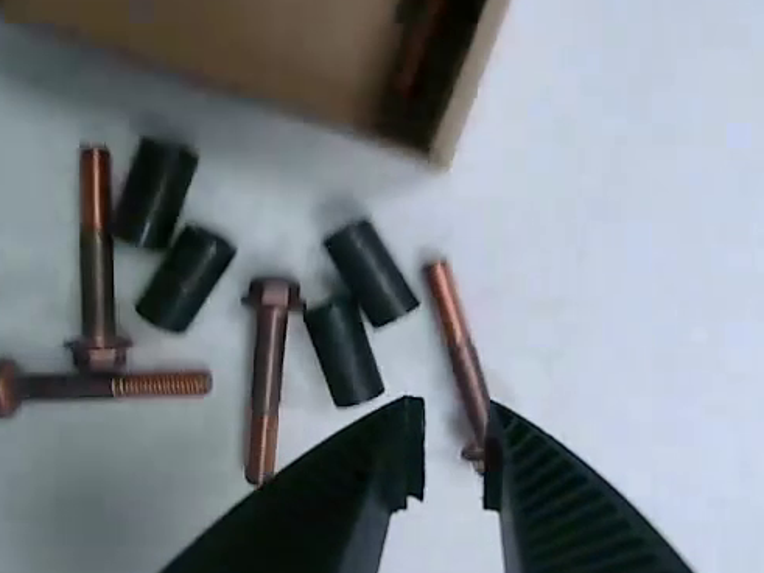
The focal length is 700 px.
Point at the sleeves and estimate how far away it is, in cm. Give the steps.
Pixel: (343, 349)
Endpoints: (327, 300), (361, 403)
Apparent span = √((361 − 327)² + (403 − 300)²) = 108 px
Physical span ≈ 3.5 cm
Depth = focal length × physical span / apparent span = 700 × 3.5 / 108 = 22.7 cm
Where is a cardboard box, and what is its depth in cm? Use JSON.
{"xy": [189, 25], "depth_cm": 21.7}
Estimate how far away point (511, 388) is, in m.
0.238
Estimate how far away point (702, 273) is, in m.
0.229
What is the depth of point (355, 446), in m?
0.123
